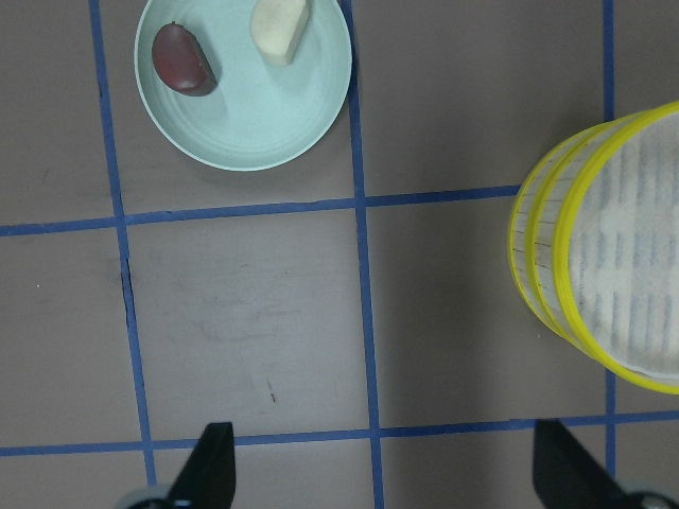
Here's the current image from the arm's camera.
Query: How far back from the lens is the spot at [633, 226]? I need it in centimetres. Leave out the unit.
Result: 39.3
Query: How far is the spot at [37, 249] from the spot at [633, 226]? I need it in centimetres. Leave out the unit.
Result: 55.7
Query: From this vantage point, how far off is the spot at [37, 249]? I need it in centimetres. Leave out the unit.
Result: 50.1
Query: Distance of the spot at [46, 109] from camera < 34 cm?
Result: No
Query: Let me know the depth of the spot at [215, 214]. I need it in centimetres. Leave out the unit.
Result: 49.0
